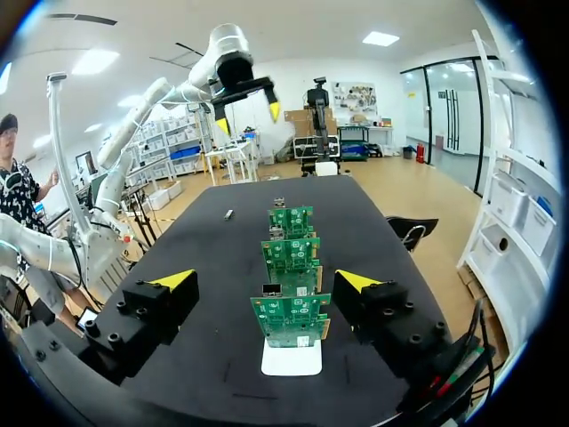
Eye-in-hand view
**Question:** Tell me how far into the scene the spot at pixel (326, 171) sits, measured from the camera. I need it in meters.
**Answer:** roughly 2.48 metres

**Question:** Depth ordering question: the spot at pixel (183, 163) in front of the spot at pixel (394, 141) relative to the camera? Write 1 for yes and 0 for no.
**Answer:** 0

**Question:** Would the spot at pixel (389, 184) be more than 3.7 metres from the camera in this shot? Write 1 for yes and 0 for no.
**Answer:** 0

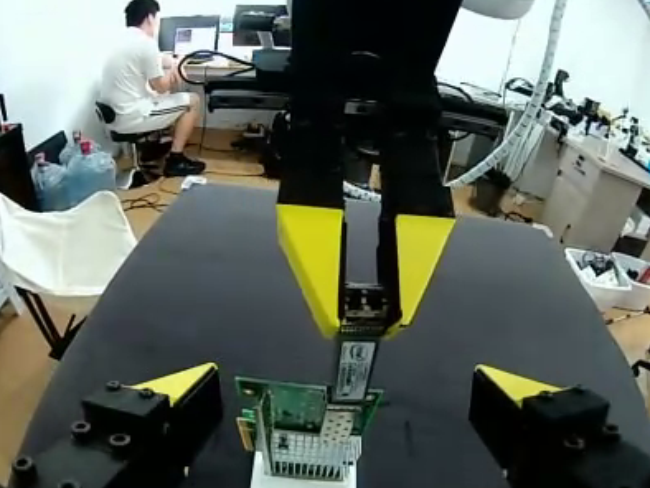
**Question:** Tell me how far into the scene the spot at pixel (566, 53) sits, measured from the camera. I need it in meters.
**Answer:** roughly 2.01 metres

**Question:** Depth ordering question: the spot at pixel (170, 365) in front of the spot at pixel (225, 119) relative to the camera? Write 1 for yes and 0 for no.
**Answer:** 1

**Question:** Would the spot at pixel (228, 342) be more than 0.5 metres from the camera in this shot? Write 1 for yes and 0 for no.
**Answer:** 0

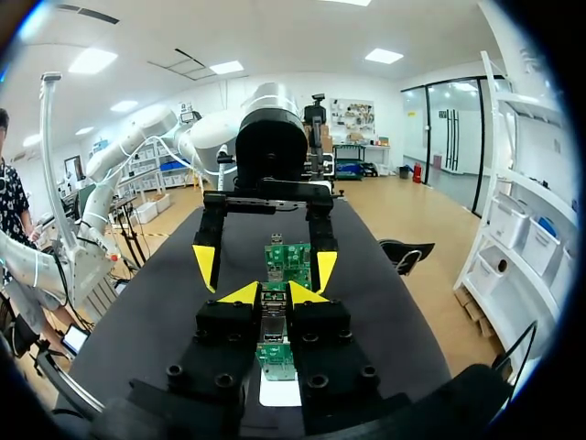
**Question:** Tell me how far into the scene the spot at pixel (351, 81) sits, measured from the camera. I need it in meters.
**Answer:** roughly 3.41 metres

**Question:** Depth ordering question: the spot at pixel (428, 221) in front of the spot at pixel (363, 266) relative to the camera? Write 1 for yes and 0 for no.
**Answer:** 0

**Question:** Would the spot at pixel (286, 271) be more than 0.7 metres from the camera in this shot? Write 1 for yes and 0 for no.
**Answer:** 0

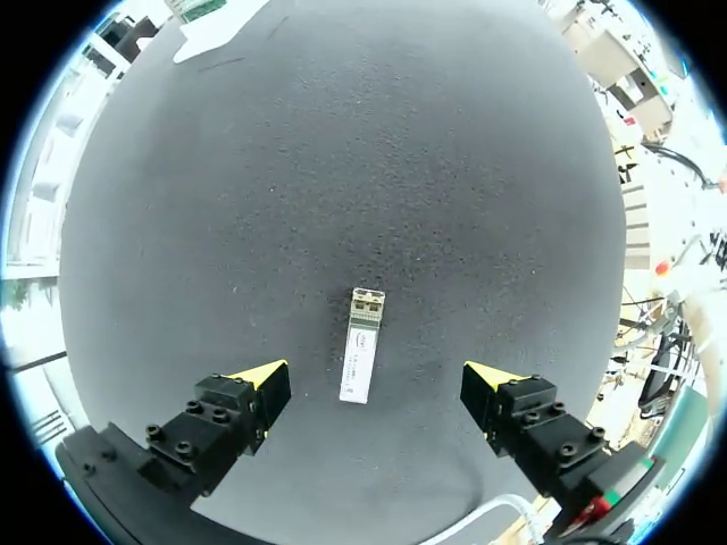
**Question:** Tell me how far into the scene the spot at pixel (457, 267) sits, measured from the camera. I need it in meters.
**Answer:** roughly 0.11 metres

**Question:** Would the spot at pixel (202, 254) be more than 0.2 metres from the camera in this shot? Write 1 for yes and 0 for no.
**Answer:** 0

